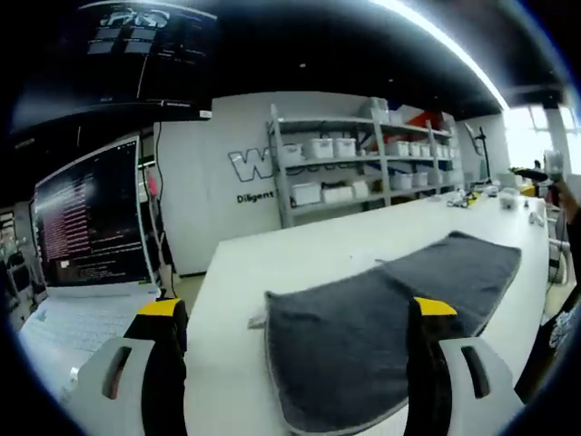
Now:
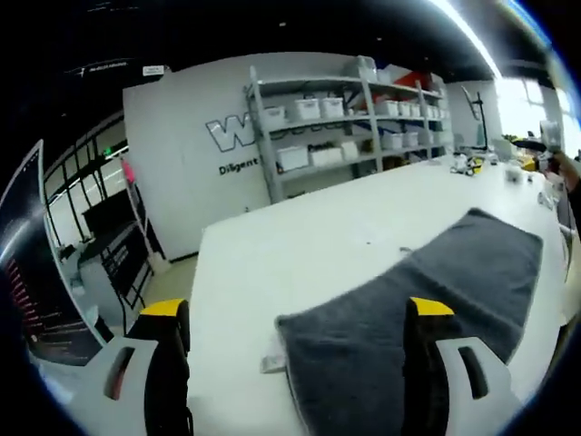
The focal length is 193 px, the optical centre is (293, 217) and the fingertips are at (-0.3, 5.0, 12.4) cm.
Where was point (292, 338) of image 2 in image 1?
[275, 307]
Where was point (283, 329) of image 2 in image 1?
[270, 300]
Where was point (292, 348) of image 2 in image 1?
[274, 313]
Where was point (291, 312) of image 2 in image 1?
[279, 294]
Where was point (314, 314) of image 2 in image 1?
[295, 296]
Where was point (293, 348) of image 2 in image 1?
[274, 313]
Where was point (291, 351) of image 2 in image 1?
[272, 315]
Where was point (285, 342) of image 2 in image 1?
[269, 309]
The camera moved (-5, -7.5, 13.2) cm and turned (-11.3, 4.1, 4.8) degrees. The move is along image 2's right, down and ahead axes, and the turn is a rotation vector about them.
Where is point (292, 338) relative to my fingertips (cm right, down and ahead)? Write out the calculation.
Match in image 1: (275, 307)
Lens distortion: too large to triangulate
Estimated depth ≈ 26.1 cm
Right of the camera ≈ -0.2 cm
Down from the camera ≈ 19.0 cm
From the fingertips = (right, down, depth) - fingertips = (-0.2, 19.0, 26.1) - (-0.3, 5.0, 12.4) = (0.1, 14.0, 13.7) cm
Between the fingers? no
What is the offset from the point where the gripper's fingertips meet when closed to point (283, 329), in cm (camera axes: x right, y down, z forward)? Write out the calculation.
Match in image 1: (270, 300)
Lens distortion: too large to triangulate
Estimated depth ≈ 28.0 cm
Right of the camera ≈ -1.7 cm
Down from the camera ≈ 18.5 cm
From the fingertips = (right, down, depth) - fingertips = (-1.7, 18.5, 28.0) - (-0.3, 5.0, 12.4) = (-1.4, 13.5, 15.6) cm
Between the fingers? no
